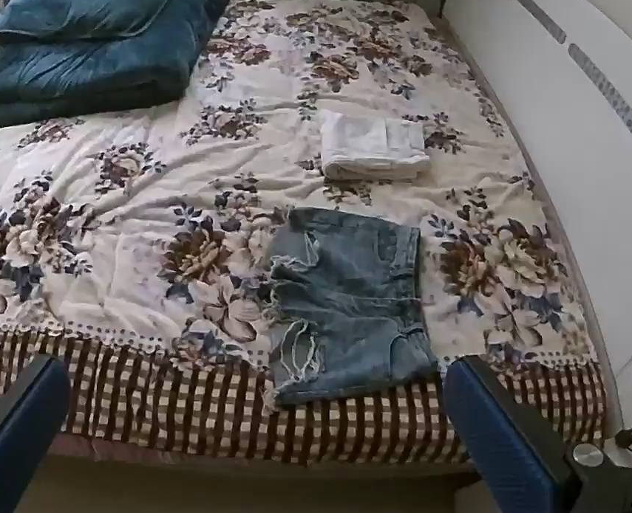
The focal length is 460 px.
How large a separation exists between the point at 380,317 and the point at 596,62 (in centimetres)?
84.5

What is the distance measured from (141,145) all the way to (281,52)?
0.625 m

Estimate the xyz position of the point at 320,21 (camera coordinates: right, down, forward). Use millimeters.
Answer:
(40, -910, 1599)

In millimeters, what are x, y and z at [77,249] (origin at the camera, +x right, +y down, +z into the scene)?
(-499, -12, 862)

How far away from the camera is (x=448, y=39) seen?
5.297ft

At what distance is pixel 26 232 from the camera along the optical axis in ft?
2.883

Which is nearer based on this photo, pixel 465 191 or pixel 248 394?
pixel 248 394

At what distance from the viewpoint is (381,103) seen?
4.131 ft

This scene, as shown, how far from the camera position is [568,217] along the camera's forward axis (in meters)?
1.038

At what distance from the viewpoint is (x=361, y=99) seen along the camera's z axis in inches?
49.80

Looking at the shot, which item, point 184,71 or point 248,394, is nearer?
point 248,394

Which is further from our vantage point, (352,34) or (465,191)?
(352,34)

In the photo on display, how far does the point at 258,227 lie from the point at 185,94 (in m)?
0.569

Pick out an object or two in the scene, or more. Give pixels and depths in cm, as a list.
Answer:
- folded dark blue quilt (91,49): 120.0 cm
- white headboard panel (623,182): 84.4 cm
- folded white garment (375,145): 106.4 cm
- bed (17,197): 94.1 cm

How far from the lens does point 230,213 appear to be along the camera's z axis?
3.136 feet

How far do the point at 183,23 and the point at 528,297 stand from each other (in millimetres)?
1309

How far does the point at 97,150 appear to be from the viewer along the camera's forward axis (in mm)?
1062

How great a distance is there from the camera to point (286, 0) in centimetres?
173.1
